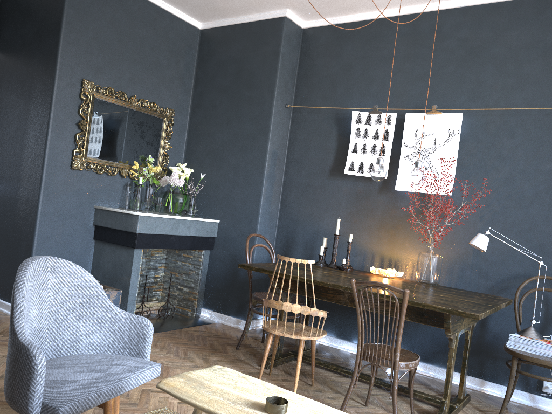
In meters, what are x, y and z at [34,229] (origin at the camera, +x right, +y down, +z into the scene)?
(-1.95, 0.12, 3.86)

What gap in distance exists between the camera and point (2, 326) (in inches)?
141

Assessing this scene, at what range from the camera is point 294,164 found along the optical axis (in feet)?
15.2

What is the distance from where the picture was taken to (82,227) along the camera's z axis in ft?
13.7

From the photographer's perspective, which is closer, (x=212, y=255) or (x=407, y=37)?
(x=407, y=37)

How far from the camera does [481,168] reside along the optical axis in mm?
3673

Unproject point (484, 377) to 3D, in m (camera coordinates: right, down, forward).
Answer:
(1.55, 1.21, 3.55)

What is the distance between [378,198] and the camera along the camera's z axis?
13.5 ft

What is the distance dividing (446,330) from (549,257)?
1219 millimetres

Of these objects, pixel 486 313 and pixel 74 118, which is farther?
pixel 74 118

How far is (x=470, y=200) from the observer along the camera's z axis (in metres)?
3.70

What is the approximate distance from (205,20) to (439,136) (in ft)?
8.95

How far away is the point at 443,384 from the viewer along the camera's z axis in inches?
141

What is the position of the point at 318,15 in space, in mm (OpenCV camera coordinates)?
(396, -1865, 4474)

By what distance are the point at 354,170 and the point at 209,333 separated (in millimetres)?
1897

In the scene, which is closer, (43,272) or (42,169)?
(43,272)

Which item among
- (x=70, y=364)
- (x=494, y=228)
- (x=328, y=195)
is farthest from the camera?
(x=328, y=195)

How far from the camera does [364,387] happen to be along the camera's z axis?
3283mm

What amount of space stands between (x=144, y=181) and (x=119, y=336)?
2.82 meters

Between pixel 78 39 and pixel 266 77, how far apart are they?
1.66m

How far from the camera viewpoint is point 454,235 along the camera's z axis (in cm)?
375

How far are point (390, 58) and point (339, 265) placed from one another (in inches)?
73.5

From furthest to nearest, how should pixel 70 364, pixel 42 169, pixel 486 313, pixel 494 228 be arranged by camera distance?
1. pixel 42 169
2. pixel 494 228
3. pixel 486 313
4. pixel 70 364
